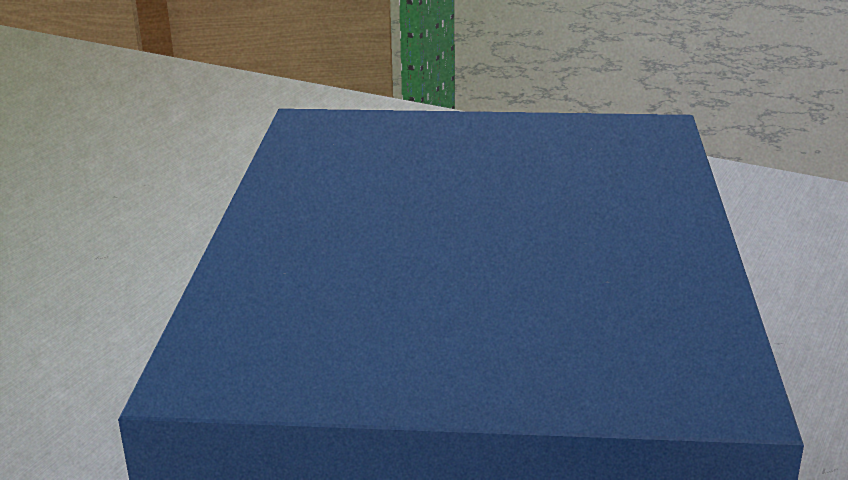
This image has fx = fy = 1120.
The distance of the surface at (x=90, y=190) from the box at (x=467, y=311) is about 0.24 metres.
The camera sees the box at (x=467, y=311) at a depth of 0.38 metres.
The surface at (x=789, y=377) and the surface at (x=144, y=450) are 0.22 metres apart.
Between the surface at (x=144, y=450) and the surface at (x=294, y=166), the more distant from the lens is the surface at (x=294, y=166).
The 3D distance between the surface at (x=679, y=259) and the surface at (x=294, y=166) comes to 0.17 metres.
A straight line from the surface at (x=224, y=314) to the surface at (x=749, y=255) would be 0.22 metres long.
